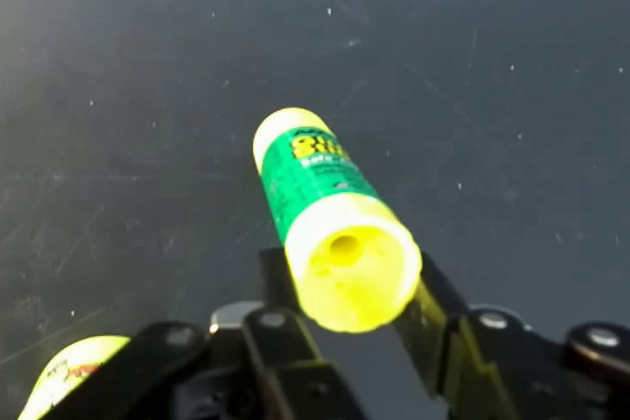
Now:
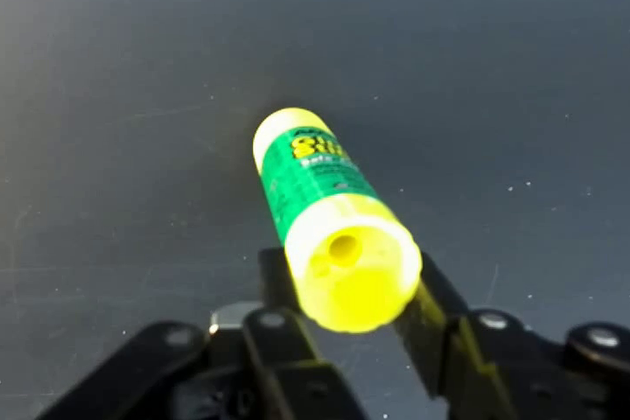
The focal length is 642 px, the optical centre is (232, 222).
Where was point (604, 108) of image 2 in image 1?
out of view
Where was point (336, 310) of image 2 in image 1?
moved
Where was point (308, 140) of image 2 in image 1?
moved
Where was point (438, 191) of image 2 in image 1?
out of view
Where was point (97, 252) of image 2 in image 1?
[64, 8]
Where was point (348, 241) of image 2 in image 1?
moved
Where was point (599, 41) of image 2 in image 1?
out of view
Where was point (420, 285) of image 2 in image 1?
on the gripper
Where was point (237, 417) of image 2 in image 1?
on the gripper
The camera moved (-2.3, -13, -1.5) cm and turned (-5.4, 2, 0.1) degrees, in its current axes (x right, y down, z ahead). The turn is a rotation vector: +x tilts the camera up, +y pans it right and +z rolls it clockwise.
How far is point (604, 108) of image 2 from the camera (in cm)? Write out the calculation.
In image 1: out of view, so can't triangulate
Depth ≈ 26.5 cm
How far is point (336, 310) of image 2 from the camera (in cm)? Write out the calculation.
In image 1: it moved, so can't triangulate
Depth ≈ 16.8 cm
